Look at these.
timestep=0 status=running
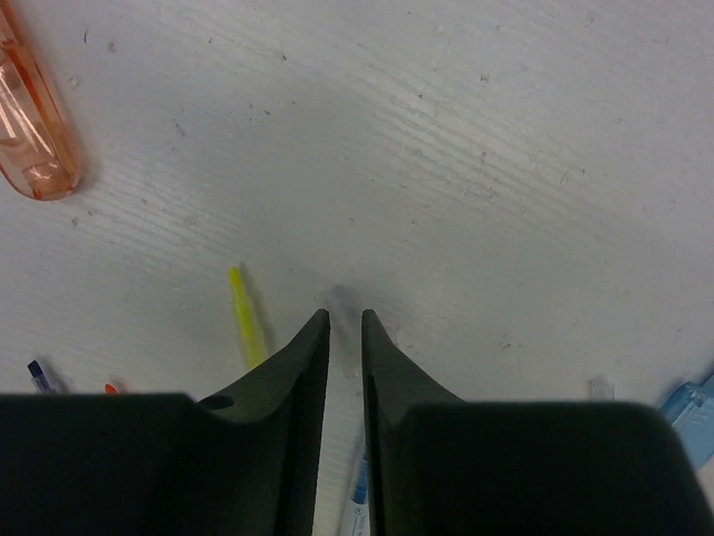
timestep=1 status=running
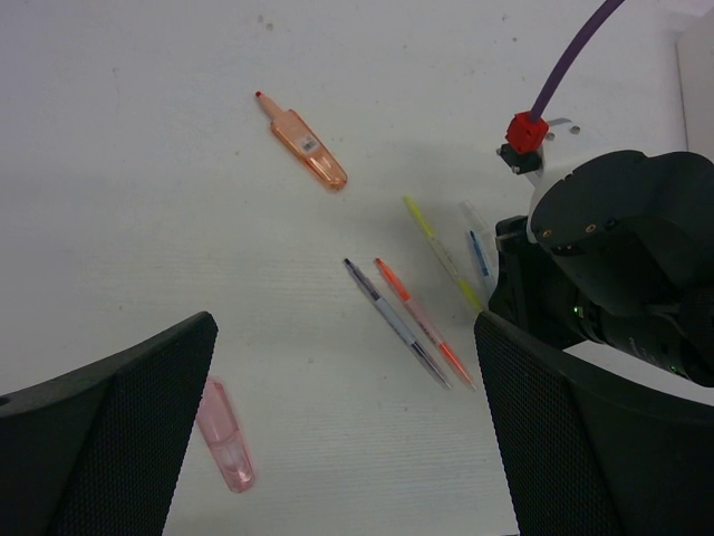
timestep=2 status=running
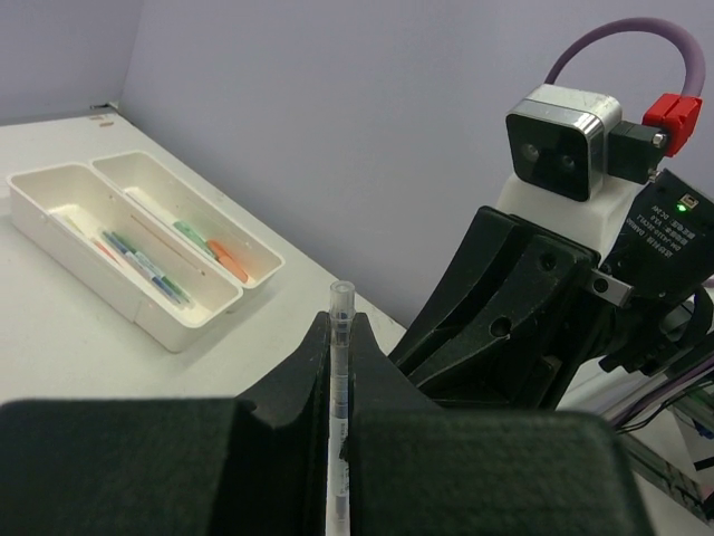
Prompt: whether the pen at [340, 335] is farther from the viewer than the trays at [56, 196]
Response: no

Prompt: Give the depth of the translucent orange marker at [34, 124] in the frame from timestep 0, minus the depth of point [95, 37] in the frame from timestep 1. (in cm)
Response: -23.8

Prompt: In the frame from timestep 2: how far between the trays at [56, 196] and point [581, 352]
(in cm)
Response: 60.0

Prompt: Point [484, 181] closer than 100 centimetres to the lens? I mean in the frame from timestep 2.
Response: yes

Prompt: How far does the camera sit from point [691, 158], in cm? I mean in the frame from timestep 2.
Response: 54.9

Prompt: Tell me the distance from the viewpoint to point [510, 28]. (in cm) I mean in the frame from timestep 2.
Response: 56.6

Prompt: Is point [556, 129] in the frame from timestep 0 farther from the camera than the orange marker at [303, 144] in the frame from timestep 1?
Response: no

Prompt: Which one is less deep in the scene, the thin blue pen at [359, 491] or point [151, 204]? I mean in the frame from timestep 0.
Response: point [151, 204]

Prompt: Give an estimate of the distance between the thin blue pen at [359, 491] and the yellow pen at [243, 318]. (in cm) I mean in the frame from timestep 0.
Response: 9.0

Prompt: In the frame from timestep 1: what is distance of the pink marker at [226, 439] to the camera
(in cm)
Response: 32.9

